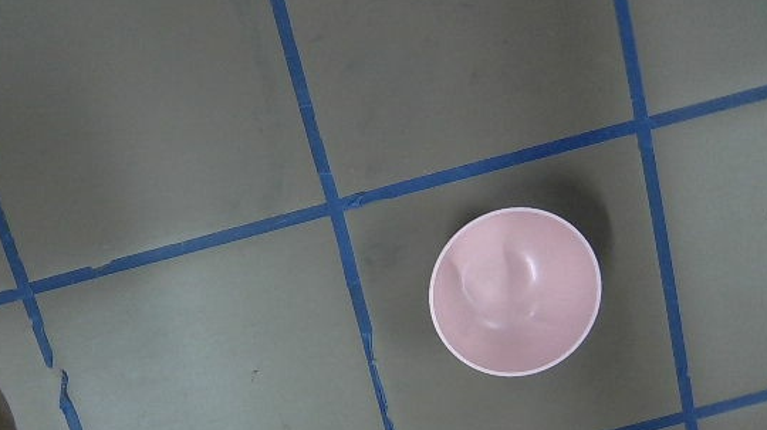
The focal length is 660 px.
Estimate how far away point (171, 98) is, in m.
0.479
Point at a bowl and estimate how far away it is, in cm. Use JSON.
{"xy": [514, 297], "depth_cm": 51.0}
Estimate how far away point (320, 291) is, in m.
0.511
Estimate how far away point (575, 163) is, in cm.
49.6
